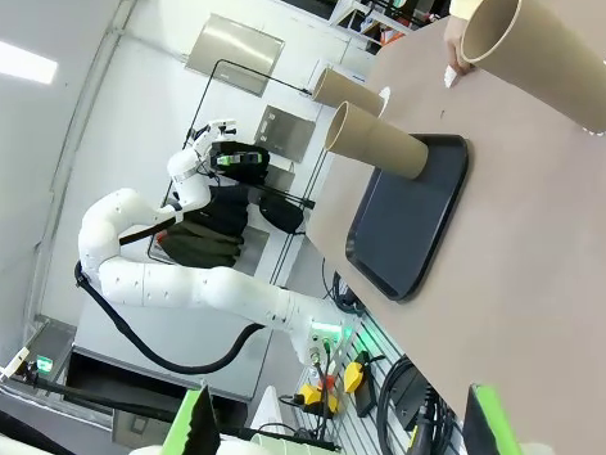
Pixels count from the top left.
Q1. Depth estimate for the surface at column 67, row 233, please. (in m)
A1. 4.402 m

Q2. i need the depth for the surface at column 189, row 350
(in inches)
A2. 182.6 in

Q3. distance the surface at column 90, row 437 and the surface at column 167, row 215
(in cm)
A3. 283.5 cm

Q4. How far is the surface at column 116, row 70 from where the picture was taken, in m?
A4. 4.193 m

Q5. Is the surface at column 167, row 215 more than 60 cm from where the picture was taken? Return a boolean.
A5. true

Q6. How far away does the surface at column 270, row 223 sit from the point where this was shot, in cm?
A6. 451.1 cm

